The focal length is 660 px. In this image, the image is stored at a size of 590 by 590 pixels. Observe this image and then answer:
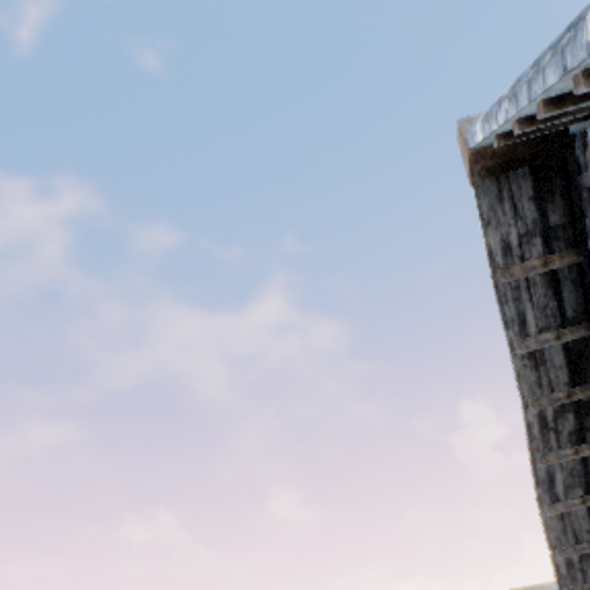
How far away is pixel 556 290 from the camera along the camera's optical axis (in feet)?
14.7

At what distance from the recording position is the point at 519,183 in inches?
170

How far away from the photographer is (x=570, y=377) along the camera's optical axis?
463 cm

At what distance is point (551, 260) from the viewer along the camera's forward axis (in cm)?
440

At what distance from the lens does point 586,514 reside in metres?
4.92

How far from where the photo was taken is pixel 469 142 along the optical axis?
4078 millimetres

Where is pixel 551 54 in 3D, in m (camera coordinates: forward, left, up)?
(2.02, -0.79, 0.72)

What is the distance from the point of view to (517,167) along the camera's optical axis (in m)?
4.29

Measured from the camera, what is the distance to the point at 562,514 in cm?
494

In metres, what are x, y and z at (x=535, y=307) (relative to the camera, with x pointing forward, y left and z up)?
(4.53, -1.74, -0.10)

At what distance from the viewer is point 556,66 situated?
201 centimetres

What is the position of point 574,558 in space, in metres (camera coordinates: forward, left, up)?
(5.04, -2.39, -2.23)
